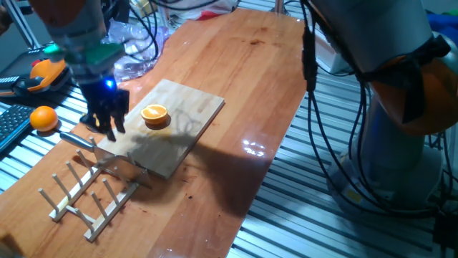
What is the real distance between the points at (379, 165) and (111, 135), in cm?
59.1
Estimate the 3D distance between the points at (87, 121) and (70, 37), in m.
0.182
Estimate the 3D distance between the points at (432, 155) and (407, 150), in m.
0.064
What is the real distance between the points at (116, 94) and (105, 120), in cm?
6.5
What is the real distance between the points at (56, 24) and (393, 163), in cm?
68.0
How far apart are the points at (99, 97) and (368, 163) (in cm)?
57.8
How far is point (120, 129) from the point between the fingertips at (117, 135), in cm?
1.7
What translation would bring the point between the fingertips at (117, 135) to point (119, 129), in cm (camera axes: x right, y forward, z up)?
0.4, 1.0, 1.4
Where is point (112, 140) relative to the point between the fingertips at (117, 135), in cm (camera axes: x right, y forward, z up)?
-0.3, -2.0, -1.2
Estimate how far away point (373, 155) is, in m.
0.666
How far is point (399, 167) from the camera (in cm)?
64.8
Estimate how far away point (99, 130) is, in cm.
73.2
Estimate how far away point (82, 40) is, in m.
0.605
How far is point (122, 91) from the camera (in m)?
0.779
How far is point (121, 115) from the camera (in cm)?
78.3
